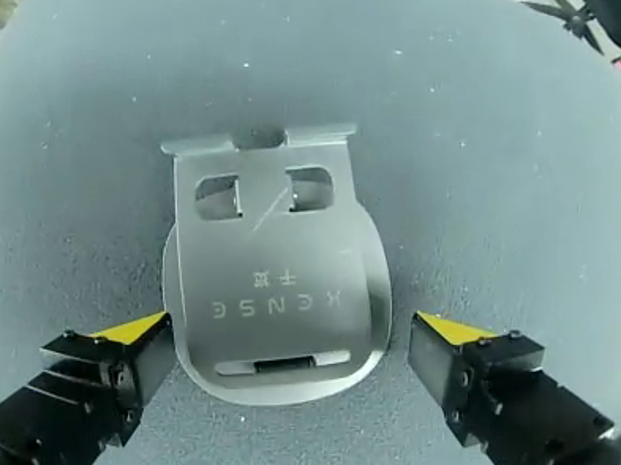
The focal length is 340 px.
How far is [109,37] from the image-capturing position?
124 millimetres

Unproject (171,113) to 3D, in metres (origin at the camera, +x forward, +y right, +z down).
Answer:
(0.124, -0.058, -0.049)

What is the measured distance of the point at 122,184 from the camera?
0.393ft

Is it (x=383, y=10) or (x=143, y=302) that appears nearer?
(x=143, y=302)

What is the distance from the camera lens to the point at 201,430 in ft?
0.38

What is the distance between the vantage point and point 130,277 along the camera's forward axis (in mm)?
117

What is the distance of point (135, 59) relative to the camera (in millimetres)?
125

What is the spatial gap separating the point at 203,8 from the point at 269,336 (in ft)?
0.49

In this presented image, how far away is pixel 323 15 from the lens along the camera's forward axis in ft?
0.44

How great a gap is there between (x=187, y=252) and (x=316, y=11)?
0.411 feet

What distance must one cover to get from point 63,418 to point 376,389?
0.364 feet

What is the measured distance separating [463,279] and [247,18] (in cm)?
15.4

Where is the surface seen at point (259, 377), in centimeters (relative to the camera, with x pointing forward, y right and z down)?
(10.5, -1.7, 5.0)

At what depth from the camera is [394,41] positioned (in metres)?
0.14

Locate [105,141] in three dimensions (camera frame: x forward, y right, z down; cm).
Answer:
(12.0, -8.9, -3.8)

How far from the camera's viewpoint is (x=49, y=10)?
12.2 cm

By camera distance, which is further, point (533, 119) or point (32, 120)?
point (533, 119)

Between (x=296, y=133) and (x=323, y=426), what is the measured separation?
0.11 meters

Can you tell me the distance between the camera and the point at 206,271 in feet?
0.33

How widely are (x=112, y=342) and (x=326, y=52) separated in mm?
139
